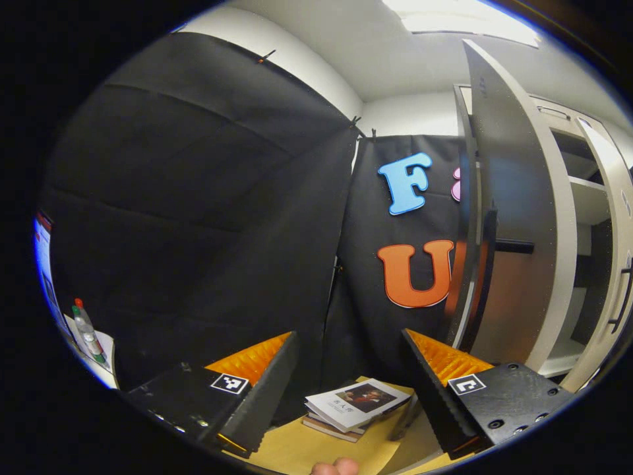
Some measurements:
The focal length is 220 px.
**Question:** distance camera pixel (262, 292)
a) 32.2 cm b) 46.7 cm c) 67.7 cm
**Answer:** c

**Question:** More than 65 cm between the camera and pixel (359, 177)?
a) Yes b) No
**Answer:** a

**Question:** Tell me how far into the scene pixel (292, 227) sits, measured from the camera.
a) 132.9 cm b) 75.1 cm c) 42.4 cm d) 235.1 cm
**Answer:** b

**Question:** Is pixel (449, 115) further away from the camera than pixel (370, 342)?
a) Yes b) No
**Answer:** a

